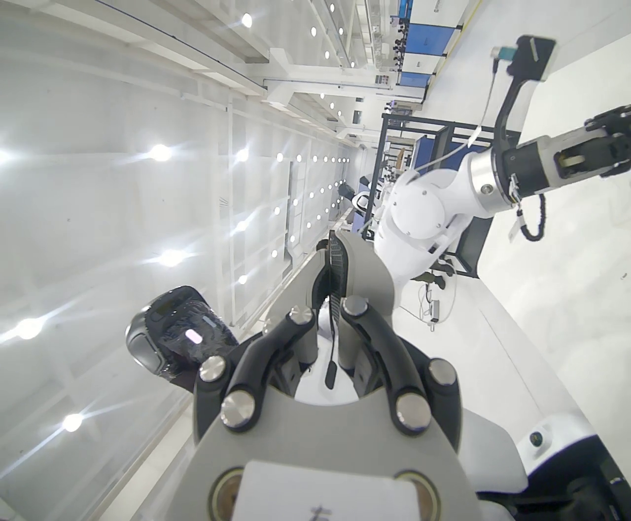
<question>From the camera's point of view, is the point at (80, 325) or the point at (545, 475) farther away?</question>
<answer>point at (80, 325)</answer>
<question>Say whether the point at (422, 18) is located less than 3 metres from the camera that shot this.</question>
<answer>no</answer>
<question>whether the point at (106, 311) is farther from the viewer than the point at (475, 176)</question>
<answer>yes</answer>
